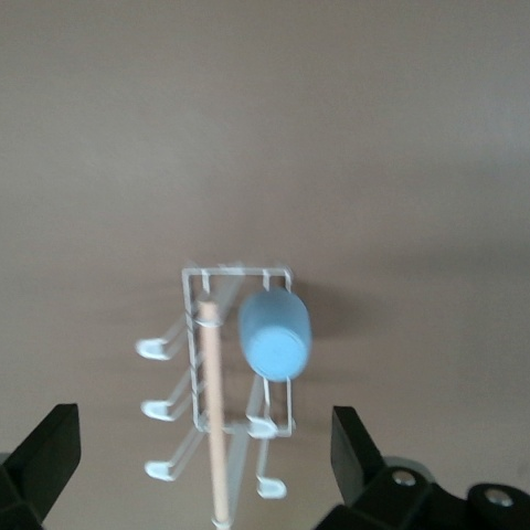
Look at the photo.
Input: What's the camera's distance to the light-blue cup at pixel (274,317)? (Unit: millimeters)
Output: Estimated at 403 millimeters.
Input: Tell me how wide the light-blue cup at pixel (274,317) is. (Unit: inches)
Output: I'd put it at 2.7 inches.
